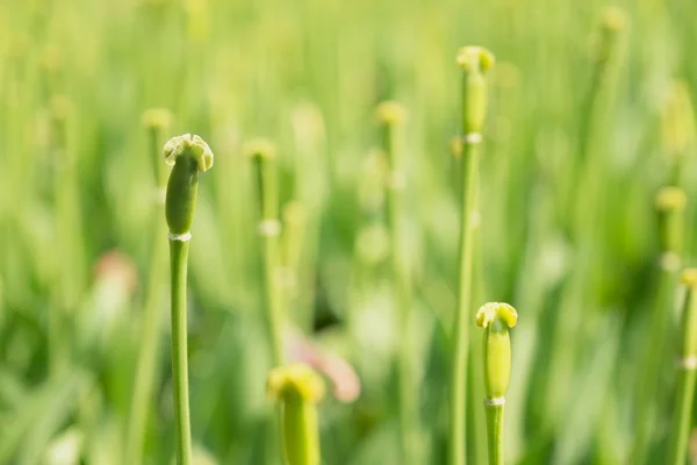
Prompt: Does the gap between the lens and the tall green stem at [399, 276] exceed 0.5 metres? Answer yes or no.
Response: yes

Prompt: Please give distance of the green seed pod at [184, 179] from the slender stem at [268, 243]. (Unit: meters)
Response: 0.167 metres

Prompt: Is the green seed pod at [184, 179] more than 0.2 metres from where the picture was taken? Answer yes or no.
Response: yes

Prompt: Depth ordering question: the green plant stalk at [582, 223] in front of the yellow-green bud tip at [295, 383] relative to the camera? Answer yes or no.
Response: no

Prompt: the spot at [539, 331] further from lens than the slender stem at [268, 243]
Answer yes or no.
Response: yes

